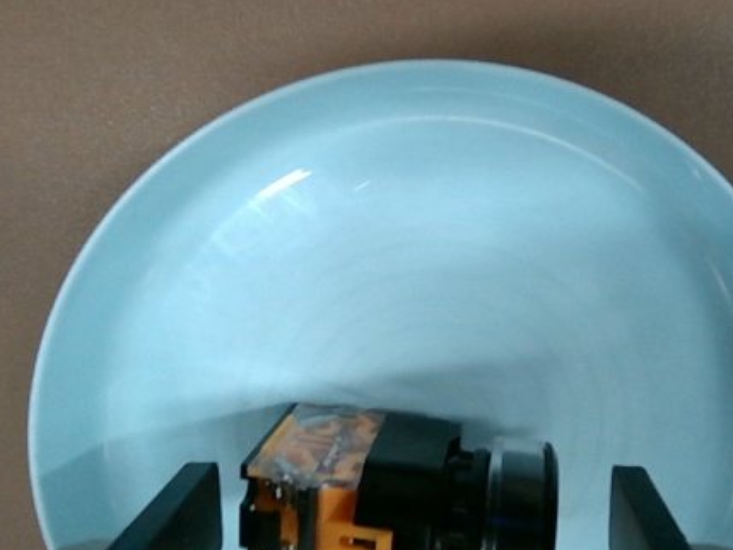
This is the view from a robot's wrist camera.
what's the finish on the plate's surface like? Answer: smooth and glossy
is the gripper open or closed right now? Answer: open, fingers wide apart
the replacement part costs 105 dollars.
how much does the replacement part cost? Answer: it costs 105 dollars.
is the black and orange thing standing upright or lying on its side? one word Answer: lying
